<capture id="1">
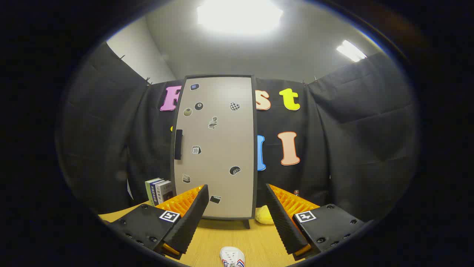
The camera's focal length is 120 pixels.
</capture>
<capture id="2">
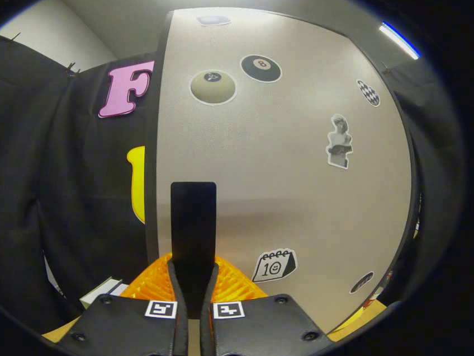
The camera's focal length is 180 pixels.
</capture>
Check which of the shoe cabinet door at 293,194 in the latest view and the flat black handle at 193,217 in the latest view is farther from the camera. The shoe cabinet door, I'd say.
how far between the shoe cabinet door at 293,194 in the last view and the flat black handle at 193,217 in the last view That's roughly 4.1 inches.
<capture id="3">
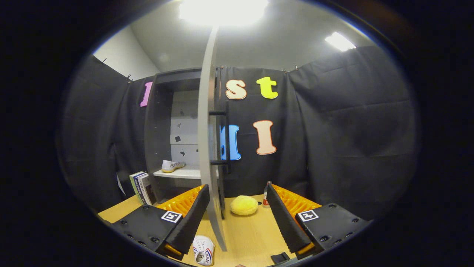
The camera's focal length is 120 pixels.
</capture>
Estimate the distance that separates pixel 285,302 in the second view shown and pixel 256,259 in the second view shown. ~3.9 inches
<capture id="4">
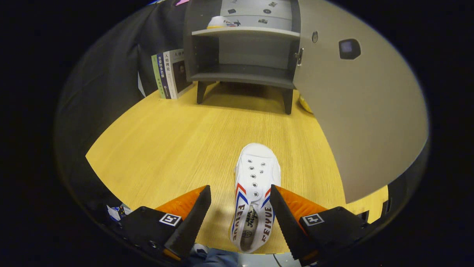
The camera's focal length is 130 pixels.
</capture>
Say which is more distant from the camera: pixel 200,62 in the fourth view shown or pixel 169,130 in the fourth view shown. Pixel 200,62 in the fourth view shown is further away.
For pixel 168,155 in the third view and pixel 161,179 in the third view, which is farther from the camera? Pixel 168,155 in the third view, it's more distant.
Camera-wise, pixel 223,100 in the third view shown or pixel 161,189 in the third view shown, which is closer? It's pixel 161,189 in the third view shown.
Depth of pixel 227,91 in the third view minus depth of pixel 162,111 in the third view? Pixel 227,91 in the third view sits 9.1 inches further back.
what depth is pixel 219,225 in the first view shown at 19.1 inches, roughly.
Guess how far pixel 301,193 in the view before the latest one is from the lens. Approximately 34.1 inches.
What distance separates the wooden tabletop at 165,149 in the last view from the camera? Around 11.3 inches.
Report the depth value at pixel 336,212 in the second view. Its depth is about 7.5 inches.
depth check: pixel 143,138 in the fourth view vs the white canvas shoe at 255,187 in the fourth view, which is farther That would be pixel 143,138 in the fourth view.
